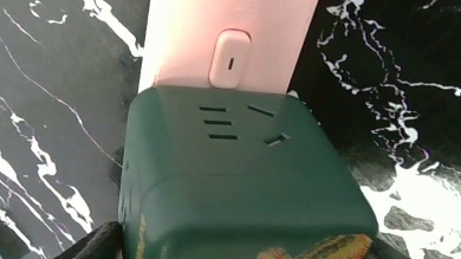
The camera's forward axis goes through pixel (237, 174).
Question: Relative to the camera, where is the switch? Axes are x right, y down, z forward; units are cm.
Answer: (-0.2, -3.2, 12.9)

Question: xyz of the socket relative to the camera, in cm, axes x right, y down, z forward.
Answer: (0.0, -4.5, 12.2)

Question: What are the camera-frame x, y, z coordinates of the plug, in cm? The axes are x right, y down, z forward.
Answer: (0.0, 1.1, 9.6)

